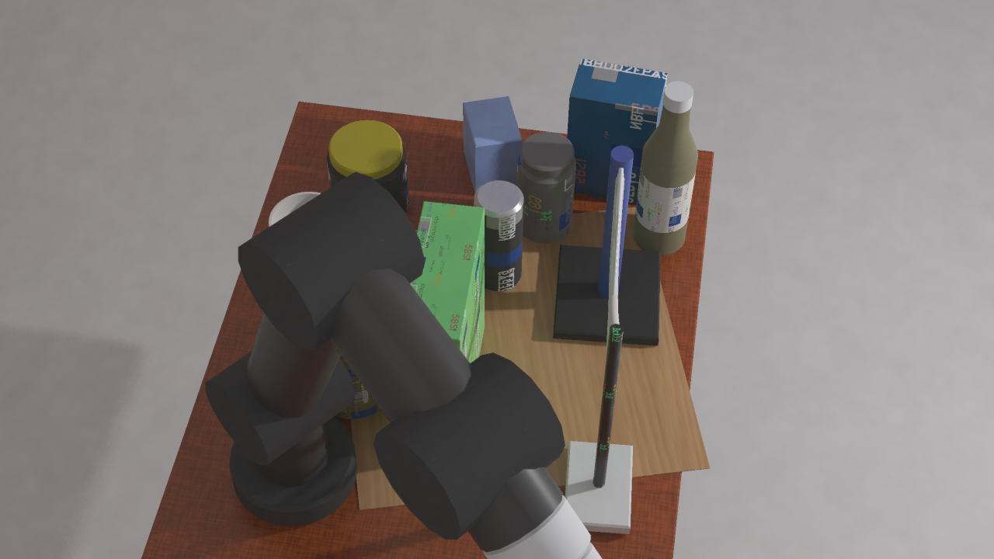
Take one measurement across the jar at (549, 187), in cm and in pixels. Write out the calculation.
Actual span ≈ 6.3 cm
Edges: (517, 185), (574, 189)
Span in pixels = √((574 − 517)² + (189 − 185)²) = 57 px
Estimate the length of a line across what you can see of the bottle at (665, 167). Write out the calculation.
Actual span ≈ 5.8 cm
Edges: (641, 163), (695, 172)
Span in pixels = √((695 − 641)² + (172 − 163)²) = 55 px
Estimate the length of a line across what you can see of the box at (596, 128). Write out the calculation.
Actual span ≈ 9.2 cm
Edges: (567, 123), (648, 138)
Span in pixels = √((648 − 567)² + (138 − 123)²) = 82 px
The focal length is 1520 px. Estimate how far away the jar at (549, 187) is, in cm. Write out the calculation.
Distance = focal length × actual span / span in pixels = 1520 × 6.3 / 57 = 168.0 cm
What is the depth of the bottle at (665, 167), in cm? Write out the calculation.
Distance = focal length × actual span / span in pixels = 1520 × 5.8 / 55 = 160.3 cm
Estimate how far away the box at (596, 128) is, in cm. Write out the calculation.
Distance = focal length × actual span / span in pixels = 1520 × 9.2 / 82 = 170.5 cm
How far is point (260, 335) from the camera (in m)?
1.283
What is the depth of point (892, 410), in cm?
242.4
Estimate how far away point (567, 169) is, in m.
1.661
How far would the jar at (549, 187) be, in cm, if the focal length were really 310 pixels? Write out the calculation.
Distance = focal length × actual span / span in pixels = 310 × 6.3 / 57 = 34.3 cm
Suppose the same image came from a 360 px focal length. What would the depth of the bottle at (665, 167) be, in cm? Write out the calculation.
Distance = focal length × actual span / span in pixels = 360 × 5.8 / 55 = 38.0 cm
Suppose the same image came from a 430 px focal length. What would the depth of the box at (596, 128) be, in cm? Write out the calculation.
Distance = focal length × actual span / span in pixels = 430 × 9.2 / 82 = 48.2 cm
